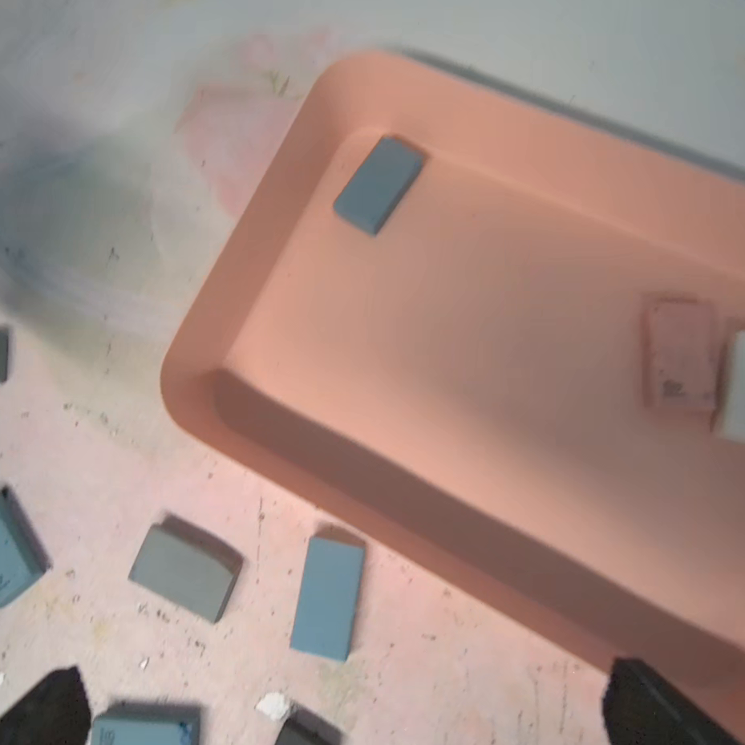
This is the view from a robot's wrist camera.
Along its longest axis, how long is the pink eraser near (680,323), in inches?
~1.9 in
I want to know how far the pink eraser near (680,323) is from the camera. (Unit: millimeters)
~245 mm
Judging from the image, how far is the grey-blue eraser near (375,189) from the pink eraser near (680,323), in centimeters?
~15.3 cm
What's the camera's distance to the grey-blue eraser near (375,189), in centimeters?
~27.3 cm
